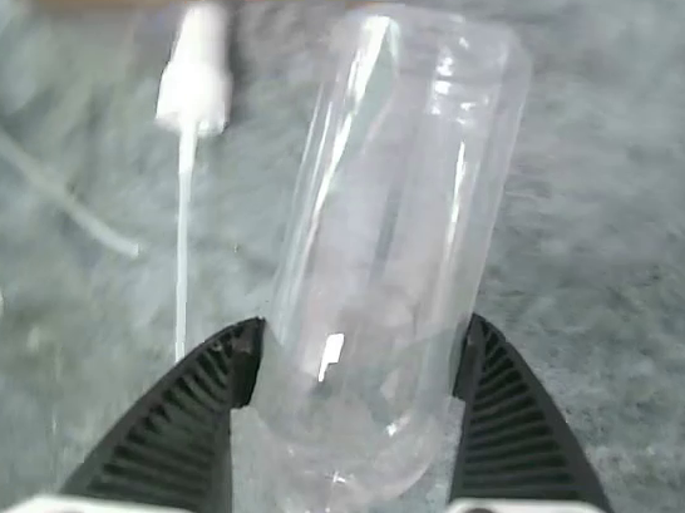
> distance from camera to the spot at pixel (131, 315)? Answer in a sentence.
The picture puts the spot at pixel (131, 315) at a depth of 8.2 inches.
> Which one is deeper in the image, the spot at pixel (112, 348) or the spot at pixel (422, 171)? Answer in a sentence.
Of the pair the spot at pixel (422, 171) and the spot at pixel (112, 348), the one farther out is the spot at pixel (112, 348).
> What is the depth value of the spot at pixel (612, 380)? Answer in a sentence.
In camera coordinates, the spot at pixel (612, 380) has a depth of 6.8 inches.
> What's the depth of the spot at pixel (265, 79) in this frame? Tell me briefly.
The depth of the spot at pixel (265, 79) is 8.2 inches.
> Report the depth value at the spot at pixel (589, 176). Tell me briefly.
The depth of the spot at pixel (589, 176) is 7.2 inches.
